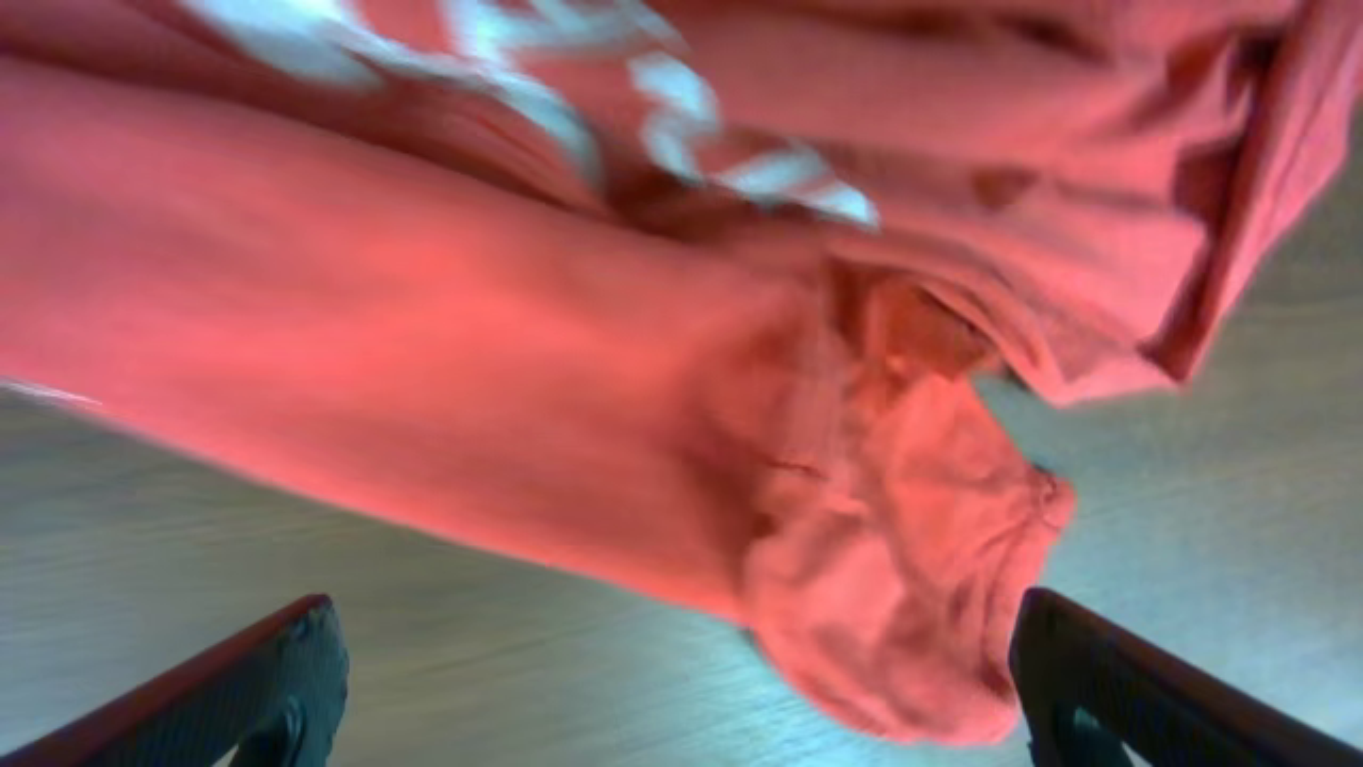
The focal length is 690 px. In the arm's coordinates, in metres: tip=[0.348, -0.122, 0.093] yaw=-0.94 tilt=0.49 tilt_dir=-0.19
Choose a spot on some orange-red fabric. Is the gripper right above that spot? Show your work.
Orange-red fabric: at (612, 371)
Going straight down, the gripper lands at: (543, 462)
Offset right in the picture ≈ 0.019 m
Offset up in the picture ≈ 0.024 m
Picture right, in the arm's axes = (cos(yaw), sin(yaw)) = (cos(-0.94), sin(-0.94)) = (0.590, -0.808)
Picture up, in the arm's axes = (-sin(yaw), cos(yaw)) = (0.808, 0.590)
Move = offset right * picture right + offset up * picture up = 0.019 * (0.590, -0.808) + 0.024 * (0.808, 0.590) = (0.031, -0.001) m
Target = tip + move = (0.348, -0.122) + (0.031, -0.001) = (0.379, -0.123) m
Distance to move = sqrt(0.031^2 + (-0.001)^2) = 0.031 m
Lined up (within 0.02 m)? 0.031 >= 0.02, so no
